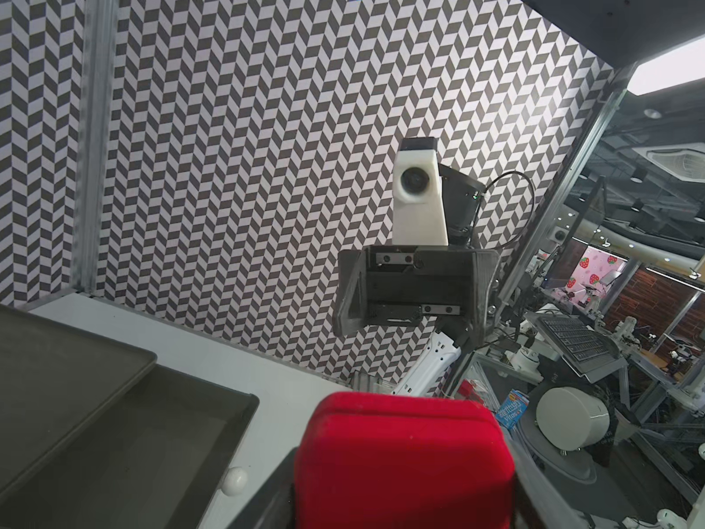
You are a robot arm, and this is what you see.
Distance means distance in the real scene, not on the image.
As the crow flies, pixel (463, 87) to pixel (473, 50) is 2.5 inches.
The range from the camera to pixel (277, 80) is 26.7 inches.
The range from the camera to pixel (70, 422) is 12.9 inches.
